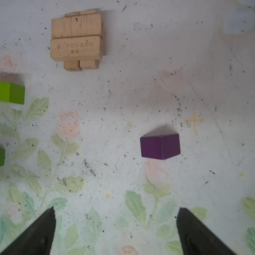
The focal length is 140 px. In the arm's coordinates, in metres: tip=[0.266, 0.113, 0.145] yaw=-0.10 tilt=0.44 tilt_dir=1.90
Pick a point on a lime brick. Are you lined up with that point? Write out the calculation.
Lime brick: pixel (0, 91)
Spot straight below the gripper: (131, 162)
Gap right in the image: about -0.202 m
Gap up in the image: about 0.105 m
Image right, in the arm's axes = (cos(yaw), sin(yaw)) = (cos(-0.10), sin(-0.10)) = (0.995, -0.100)
Image up, in the arm's axes = (-sin(yaw), cos(yaw)) = (0.100, 0.995)
Move = gap right * image right + gap up * image up = -0.202 * (0.995, -0.100) + 0.105 * (0.100, 0.995) = (-0.190, 0.125) m
Goal = tip + move = (0.266, 0.113) + (-0.190, 0.125) = (0.076, 0.238) m
Length of the move = sqrt((-0.190)^2 + 0.125^2) = 0.227 m
Lined up (within 0.02 m)? 0.227 >= 0.02, so no
